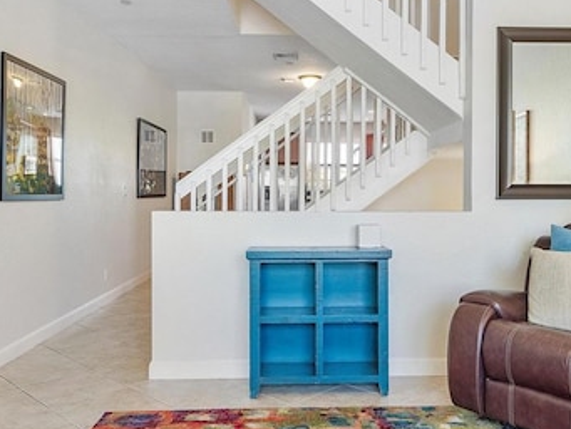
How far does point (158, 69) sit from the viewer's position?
655 cm

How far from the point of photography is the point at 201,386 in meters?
3.15

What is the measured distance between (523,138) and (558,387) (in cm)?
158

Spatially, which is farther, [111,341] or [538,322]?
[111,341]

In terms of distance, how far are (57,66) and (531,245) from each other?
3.59 m

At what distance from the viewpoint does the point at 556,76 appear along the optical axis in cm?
317

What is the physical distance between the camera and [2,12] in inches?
136

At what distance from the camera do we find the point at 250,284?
302 cm

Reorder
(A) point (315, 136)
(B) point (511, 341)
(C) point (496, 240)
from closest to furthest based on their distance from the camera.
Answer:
(B) point (511, 341), (C) point (496, 240), (A) point (315, 136)

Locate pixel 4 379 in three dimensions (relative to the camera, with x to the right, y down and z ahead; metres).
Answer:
(-1.61, 0.95, 3.28)

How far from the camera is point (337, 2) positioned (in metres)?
3.48

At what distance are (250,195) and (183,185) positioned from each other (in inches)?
19.2

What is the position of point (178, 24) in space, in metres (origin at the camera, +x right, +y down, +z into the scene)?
(-0.91, -1.64, 4.77)

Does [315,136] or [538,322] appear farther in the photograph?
[315,136]

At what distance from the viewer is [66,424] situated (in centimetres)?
264

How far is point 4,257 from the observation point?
11.6 feet

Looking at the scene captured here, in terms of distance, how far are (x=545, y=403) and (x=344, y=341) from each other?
130cm

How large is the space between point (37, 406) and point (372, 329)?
1.85 m

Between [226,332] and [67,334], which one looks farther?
[67,334]

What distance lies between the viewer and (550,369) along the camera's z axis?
2156 millimetres

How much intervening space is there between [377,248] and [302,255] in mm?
438

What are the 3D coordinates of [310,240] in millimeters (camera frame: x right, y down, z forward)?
(156, 155, 3291)

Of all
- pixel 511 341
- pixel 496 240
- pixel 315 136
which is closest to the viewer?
pixel 511 341
